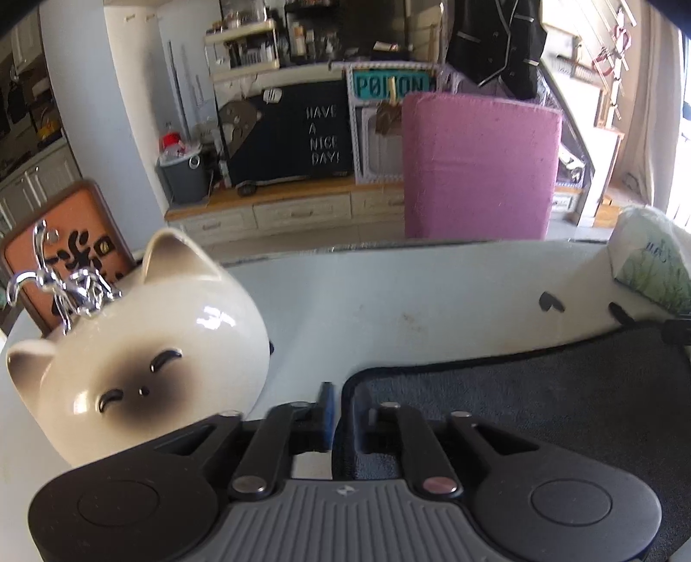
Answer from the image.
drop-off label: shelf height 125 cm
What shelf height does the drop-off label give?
The label gives a shelf height of 125 cm.
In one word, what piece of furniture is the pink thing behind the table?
Chair
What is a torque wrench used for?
It is used to tighten a bolt or nut to a set torque.
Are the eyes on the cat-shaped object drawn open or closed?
Its eyes are drawn closed, as curved lines.
Is the white ceramic cat bank at (143, 355) more in the foreground than the dark grey towel at (540, 398)? (Y/N)
Y
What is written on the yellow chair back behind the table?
The chair back is pink, with no visible writing.
Report the depth difference of point (222, 75) with respect to the white table at (389, 303). Use cm.
80.5 centimetres
